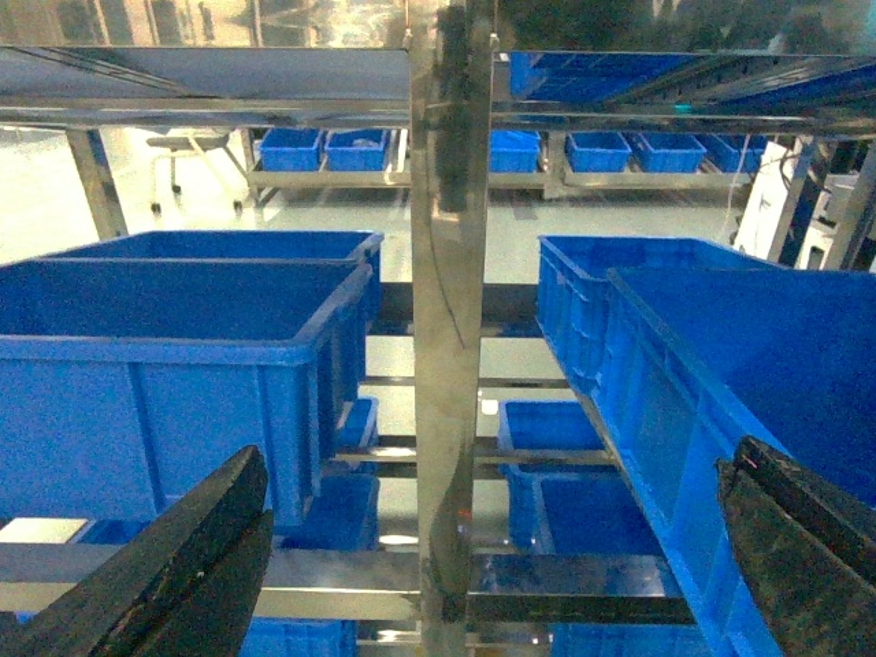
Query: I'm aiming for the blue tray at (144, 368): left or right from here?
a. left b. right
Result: a.
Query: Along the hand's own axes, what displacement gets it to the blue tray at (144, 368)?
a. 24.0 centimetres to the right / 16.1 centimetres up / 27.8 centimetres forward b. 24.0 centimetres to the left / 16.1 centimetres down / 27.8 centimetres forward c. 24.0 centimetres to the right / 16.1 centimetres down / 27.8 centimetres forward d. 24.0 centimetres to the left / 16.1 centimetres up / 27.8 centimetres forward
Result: b.
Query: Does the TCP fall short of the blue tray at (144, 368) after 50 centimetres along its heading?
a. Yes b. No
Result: b.
